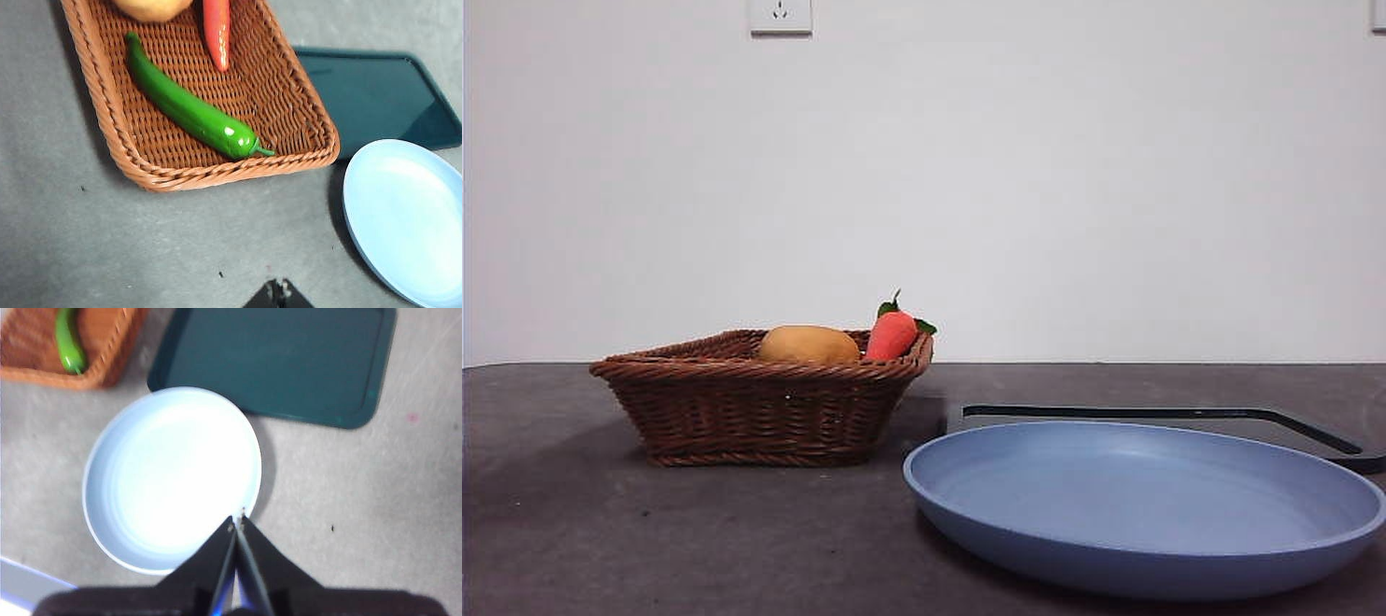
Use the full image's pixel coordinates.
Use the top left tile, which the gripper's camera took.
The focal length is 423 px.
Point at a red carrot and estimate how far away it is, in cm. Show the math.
Pixel: (215, 22)
Edge pixels: (203, 28), (229, 26)
Size in the image = sqrt((229 - 203)^2 + (28 - 26)^2) = 26 px
Real size ≈ 2.5 cm
Distance from the camera = focal length * real size / size in the image = 423 * 2.5 / 26 = 40.7 cm
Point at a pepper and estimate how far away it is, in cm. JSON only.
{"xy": [189, 104], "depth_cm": 35.0}
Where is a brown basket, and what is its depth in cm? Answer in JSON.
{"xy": [112, 122], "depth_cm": 28.8}
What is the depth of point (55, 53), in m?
0.366
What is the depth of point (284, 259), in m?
0.366
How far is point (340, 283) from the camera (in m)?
0.379
